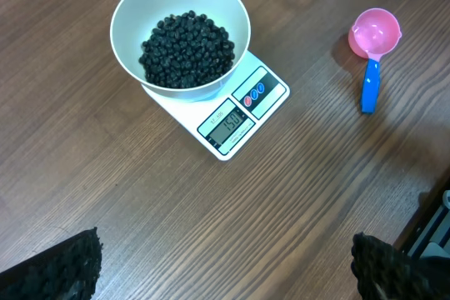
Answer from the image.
(1) Quick one: lateral offset from the jaws to the handle? [inches] Round it. Spell it out.
Solution: right eight inches
(2) My fingers vs the bowl @ (137, 15): how far apart, left to right? [inches] Round it. Spell it out.
Solution: left five inches
(3) Give the up/down error between the gripper's forward axis and the bowl @ (137, 15), measured in the wrist camera view. [inches] Round it. Spell it out.
Solution: up three inches
(4) The display @ (228, 125): nearer than 20 inches to the end effector's fingertips? Yes or no?
Solution: yes
